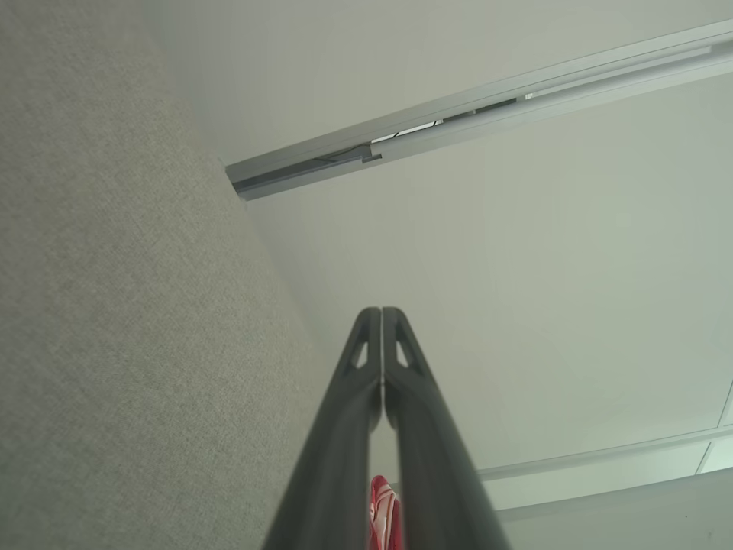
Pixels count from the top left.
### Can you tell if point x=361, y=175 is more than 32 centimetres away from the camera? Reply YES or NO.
YES

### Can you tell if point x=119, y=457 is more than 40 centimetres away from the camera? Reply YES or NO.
NO

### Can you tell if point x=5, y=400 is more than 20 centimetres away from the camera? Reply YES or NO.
NO

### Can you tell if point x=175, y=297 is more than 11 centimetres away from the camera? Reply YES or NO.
YES

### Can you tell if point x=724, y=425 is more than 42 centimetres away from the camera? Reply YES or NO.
YES

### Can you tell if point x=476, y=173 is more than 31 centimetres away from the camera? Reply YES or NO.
YES

